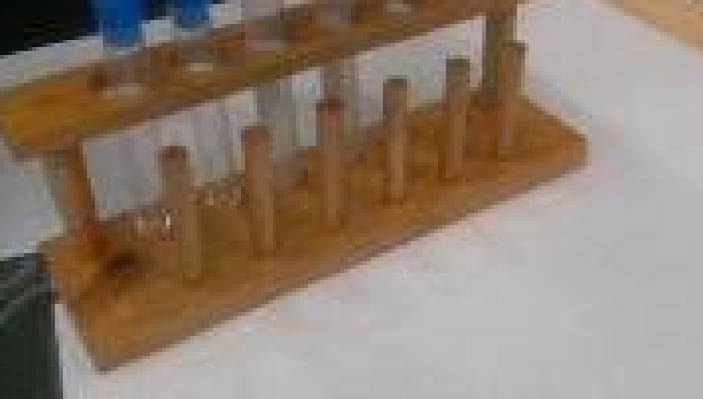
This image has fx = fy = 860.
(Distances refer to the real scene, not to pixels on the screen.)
| dist point <550, 298> to point <582, 156> | 93 mm |
| proximity winner point <5, 163> vs point <546, 298> | point <546, 298> |
| range to point <191, 37> | 309 mm |
| measured distance point <546, 298> to point <310, 53> | 133 mm |
| est. distance point <570, 223> to point <191, 37> | 180 mm |
| point <582, 156> or point <310, 53> in front | point <310, 53> |
| sensor-to-point <550, 298> distance | 338 mm |
| point <570, 223> camera range | 375 mm |
